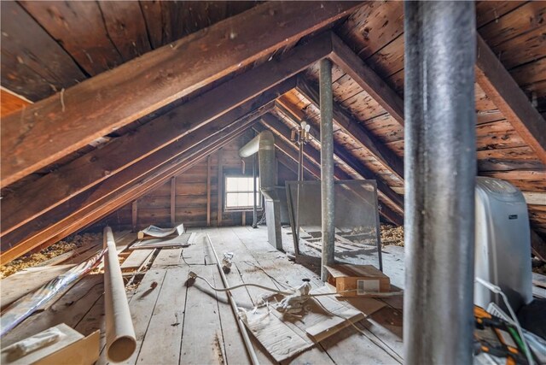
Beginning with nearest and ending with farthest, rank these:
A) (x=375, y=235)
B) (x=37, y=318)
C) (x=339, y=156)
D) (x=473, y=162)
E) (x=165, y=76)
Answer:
(x=473, y=162) < (x=165, y=76) < (x=37, y=318) < (x=375, y=235) < (x=339, y=156)

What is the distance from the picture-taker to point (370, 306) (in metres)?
1.70

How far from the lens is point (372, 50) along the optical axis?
6.22 ft

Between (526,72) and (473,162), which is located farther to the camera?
(526,72)

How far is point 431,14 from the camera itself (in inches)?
23.2

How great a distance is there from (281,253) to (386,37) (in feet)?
8.53

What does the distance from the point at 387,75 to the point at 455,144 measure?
182 centimetres

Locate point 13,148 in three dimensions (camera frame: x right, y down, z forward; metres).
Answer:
(-0.69, -0.09, 0.61)

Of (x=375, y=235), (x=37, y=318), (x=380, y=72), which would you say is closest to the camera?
(x=37, y=318)

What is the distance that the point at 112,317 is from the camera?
4.12ft

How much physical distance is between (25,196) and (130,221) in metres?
4.32

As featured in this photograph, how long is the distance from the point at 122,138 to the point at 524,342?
6.69 ft

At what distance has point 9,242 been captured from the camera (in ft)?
4.14

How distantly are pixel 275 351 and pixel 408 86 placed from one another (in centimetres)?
138

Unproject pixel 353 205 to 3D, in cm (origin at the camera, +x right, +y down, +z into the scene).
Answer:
(91, 26, 260)

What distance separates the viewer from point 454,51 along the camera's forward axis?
57 cm

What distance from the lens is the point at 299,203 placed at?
2775 millimetres

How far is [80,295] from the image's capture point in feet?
6.24

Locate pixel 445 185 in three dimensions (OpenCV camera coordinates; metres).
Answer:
(0.44, 0.01, 0.58)

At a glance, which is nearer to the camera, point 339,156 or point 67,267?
point 67,267

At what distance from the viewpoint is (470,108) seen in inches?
22.8

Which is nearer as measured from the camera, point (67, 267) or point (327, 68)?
point (327, 68)

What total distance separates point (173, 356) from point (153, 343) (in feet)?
0.62
